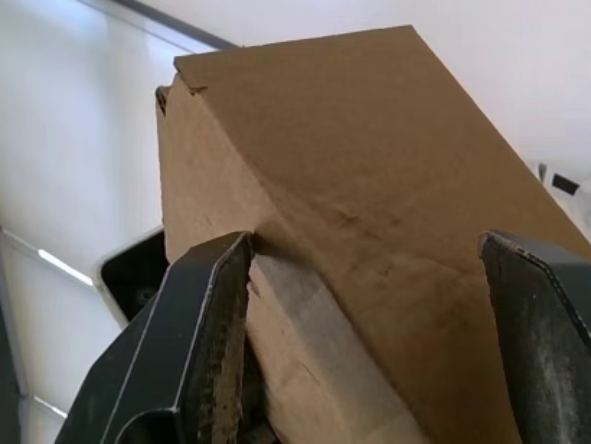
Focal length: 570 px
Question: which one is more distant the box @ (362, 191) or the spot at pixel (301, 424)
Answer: The spot at pixel (301, 424)

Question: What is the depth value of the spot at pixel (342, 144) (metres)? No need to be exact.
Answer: About 0.11 m

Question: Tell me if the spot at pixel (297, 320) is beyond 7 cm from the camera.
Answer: Yep

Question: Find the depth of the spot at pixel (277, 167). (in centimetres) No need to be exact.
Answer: About 11 cm

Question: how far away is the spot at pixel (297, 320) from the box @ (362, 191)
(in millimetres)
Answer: About 28 mm

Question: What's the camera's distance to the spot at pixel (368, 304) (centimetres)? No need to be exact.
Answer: About 9 cm

